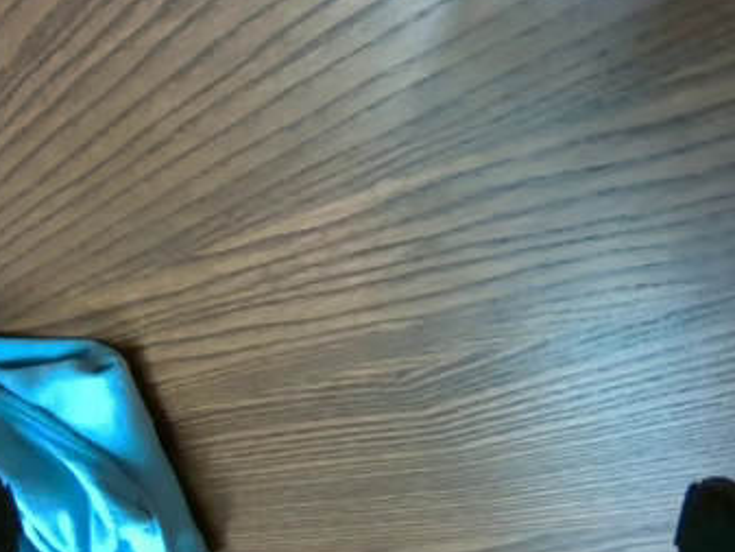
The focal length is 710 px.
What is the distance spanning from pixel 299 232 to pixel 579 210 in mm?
99

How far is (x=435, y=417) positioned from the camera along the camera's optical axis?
0.931 ft

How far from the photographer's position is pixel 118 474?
0.313 metres

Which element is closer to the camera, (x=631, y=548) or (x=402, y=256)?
(x=402, y=256)

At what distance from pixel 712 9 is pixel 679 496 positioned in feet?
0.563

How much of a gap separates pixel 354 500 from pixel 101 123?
0.195 metres

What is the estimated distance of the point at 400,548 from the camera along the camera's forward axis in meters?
0.328

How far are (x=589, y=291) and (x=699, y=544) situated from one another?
14.9 cm

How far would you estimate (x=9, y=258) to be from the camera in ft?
1.048

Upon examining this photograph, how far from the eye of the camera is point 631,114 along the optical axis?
0.205 metres

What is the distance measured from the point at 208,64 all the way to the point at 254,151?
34mm

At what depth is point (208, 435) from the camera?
0.333 metres

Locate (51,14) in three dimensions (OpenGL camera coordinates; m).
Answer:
(-0.115, 0.095, -0.251)

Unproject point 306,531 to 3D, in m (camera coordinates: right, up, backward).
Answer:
(-0.030, -0.123, -0.344)

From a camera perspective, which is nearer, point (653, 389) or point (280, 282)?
point (653, 389)

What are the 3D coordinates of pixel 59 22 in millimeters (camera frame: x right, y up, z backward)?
(-112, 92, -251)

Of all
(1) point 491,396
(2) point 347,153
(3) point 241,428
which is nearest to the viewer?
(2) point 347,153

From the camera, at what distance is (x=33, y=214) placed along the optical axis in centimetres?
30.2

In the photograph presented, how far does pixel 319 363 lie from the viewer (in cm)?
28.9

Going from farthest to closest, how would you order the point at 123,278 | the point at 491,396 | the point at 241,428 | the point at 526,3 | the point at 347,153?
the point at 241,428
the point at 123,278
the point at 491,396
the point at 347,153
the point at 526,3

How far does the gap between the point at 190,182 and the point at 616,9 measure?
158mm

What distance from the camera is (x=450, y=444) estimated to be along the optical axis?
0.288 metres

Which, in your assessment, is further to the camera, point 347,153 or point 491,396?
point 491,396
